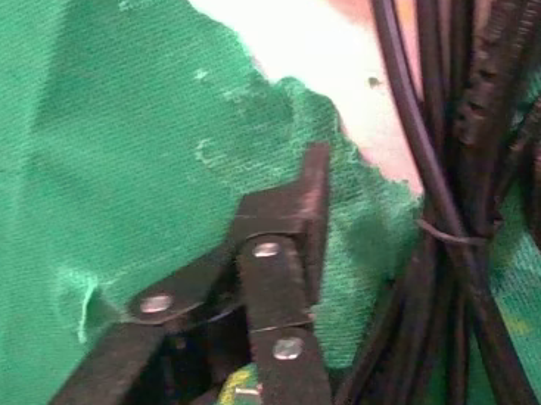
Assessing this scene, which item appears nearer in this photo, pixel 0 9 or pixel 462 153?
pixel 462 153

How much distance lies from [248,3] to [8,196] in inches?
3.89

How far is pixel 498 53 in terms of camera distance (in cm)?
12.8

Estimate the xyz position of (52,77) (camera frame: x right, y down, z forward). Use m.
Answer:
(-0.061, -0.037, 0.194)

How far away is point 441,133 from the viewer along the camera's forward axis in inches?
5.61

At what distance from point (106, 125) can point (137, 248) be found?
0.039 meters

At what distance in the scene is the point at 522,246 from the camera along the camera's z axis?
16.7 cm

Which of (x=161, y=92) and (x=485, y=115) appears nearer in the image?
(x=485, y=115)

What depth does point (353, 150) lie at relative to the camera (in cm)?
16.9

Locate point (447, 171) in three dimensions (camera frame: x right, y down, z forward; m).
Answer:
(0.042, -0.007, 0.145)

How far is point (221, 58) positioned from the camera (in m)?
0.176

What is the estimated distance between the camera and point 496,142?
0.136 m

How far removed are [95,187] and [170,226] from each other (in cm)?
2.5

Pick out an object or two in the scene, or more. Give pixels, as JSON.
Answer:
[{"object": "power cord", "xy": [500, 16]}]

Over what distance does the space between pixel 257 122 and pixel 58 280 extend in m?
0.089

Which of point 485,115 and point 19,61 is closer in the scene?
point 485,115

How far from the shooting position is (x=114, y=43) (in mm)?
185

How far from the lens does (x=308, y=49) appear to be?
16.7 centimetres
